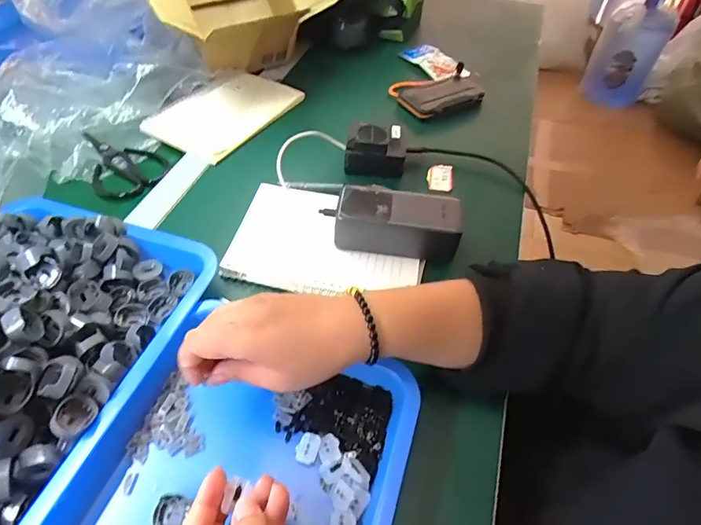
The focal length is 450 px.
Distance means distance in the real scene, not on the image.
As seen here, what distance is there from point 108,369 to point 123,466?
7.4cm

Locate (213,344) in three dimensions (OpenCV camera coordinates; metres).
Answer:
(-0.096, 0.057, 0.309)

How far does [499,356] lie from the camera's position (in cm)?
40.7

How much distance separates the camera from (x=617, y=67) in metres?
1.786

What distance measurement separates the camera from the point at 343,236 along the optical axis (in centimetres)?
46.9

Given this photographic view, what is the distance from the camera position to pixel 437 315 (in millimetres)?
369

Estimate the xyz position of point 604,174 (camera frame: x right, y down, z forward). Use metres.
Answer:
(0.815, -0.282, 1.470)

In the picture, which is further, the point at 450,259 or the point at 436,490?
the point at 450,259

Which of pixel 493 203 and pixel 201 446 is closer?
pixel 201 446

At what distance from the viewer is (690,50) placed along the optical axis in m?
1.770

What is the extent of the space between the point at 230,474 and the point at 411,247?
26.9 centimetres

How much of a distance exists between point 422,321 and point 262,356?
13.5 centimetres

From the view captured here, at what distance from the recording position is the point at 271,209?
53.9 centimetres

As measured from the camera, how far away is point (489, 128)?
0.639 meters

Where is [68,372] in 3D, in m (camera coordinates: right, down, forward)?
(-0.209, 0.082, 0.323)

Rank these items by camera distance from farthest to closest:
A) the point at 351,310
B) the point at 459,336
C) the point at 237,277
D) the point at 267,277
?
the point at 267,277
the point at 237,277
the point at 459,336
the point at 351,310

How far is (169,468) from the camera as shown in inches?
13.30

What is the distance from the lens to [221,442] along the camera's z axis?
1.163ft

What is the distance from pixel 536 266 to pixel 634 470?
7.28 inches

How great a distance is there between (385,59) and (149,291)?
56.4 cm

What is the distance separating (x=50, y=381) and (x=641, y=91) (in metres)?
2.291

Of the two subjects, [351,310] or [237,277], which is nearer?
[351,310]

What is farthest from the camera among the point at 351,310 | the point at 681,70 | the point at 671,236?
the point at 681,70
